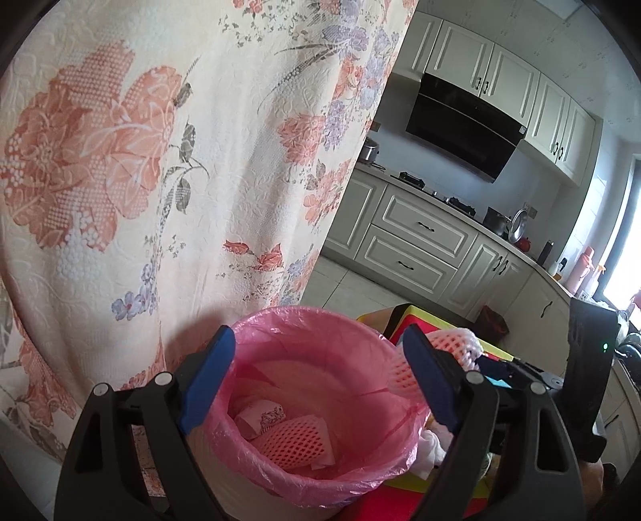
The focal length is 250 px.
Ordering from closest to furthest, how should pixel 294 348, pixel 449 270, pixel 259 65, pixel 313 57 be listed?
1. pixel 259 65
2. pixel 313 57
3. pixel 294 348
4. pixel 449 270

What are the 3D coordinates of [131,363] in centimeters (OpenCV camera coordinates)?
(-12.9, 6.8, 12.4)

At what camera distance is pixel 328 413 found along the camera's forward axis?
0.35m

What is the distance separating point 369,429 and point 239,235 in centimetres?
31.5

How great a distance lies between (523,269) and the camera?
4.574 feet

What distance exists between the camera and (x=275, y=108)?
203mm

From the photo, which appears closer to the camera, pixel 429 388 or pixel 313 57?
pixel 429 388

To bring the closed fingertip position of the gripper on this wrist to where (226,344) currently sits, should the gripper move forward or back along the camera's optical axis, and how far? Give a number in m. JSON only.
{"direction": "back", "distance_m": 0.028}

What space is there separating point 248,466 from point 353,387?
0.24m

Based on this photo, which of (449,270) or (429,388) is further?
(449,270)

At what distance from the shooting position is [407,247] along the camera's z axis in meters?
1.71

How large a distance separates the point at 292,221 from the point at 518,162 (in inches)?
92.45

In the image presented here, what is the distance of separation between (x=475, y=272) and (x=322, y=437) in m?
1.71

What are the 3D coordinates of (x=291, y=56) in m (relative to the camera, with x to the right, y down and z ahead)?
(-0.027, -0.199, 0.174)

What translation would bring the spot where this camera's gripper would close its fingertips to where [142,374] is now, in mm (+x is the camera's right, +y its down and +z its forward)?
(-132, 48, 5)

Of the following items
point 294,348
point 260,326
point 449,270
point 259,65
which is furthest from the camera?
point 449,270

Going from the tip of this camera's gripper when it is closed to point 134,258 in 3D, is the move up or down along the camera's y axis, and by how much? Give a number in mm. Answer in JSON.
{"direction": "up", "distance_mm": 38}

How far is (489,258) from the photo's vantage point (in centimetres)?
148.9

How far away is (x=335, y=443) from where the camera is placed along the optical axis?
12.76 inches

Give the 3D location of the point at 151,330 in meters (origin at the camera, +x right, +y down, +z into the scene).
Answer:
(-0.119, 0.047, 0.142)

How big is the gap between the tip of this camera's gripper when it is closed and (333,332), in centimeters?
22.5

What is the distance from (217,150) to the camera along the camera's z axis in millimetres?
184

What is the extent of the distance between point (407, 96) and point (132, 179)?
7.693ft

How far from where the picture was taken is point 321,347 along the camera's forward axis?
1.180ft

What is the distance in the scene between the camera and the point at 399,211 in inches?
64.61

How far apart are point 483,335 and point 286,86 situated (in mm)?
1877

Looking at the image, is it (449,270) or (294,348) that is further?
(449,270)
